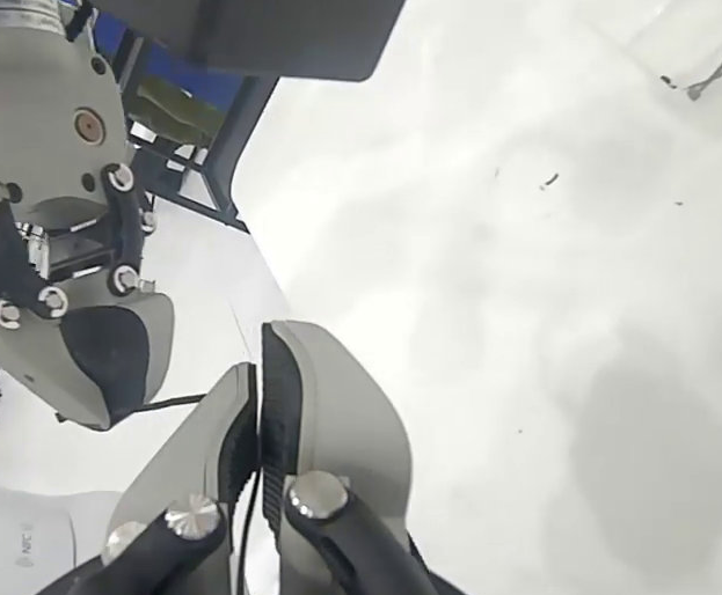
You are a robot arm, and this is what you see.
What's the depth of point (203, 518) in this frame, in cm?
7.8 centimeters

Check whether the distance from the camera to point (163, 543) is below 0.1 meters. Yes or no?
yes

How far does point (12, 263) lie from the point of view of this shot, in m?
0.132 meters

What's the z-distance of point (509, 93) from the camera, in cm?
40.2 centimeters

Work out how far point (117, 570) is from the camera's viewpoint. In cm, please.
6.8 centimeters

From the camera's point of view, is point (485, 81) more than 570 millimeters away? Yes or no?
no

